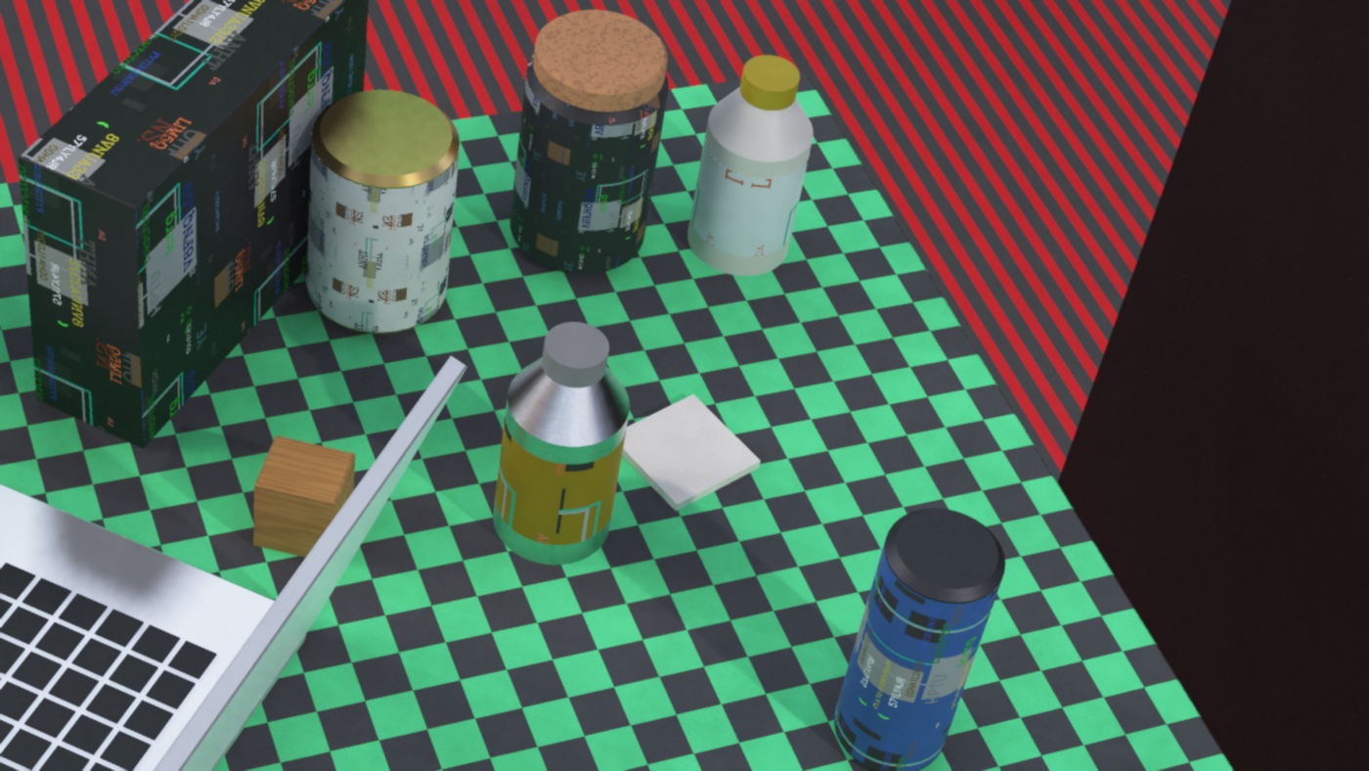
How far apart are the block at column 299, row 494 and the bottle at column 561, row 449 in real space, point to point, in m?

0.13

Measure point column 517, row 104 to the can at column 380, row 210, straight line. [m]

1.69

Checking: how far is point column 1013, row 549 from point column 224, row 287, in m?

0.42

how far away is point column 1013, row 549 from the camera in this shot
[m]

1.26

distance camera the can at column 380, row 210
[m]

1.24

